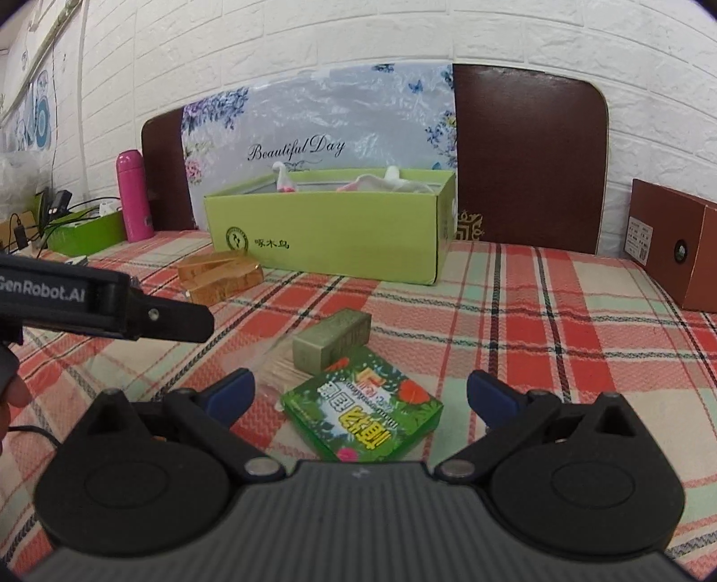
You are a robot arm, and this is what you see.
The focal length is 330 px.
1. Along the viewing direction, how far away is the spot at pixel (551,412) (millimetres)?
75 mm
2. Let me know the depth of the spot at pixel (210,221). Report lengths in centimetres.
38.1 cm
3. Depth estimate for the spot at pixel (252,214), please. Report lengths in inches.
13.9 in
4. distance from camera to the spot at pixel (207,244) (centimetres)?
48.4 cm
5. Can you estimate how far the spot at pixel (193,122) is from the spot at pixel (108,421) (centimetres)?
61.2 cm
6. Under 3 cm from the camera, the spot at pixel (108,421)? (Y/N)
N
